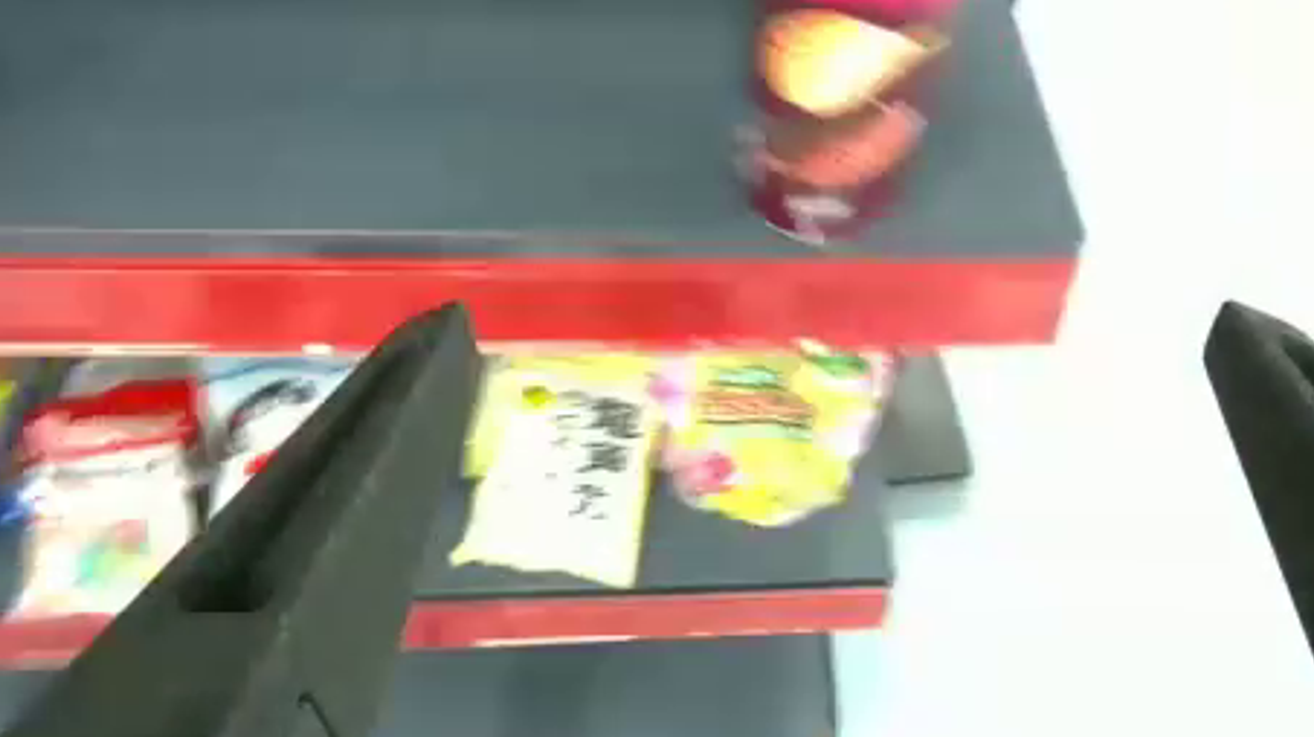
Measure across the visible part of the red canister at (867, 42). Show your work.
Real span ≈ 6.1 cm
Endpoints: (758, 33), (943, 49)
Span in pixels = sqrt((943 - 758)^2 + (49 - 33)^2) = 186 px
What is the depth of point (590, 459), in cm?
77.0
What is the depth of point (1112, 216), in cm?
169.2
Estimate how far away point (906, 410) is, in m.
1.45
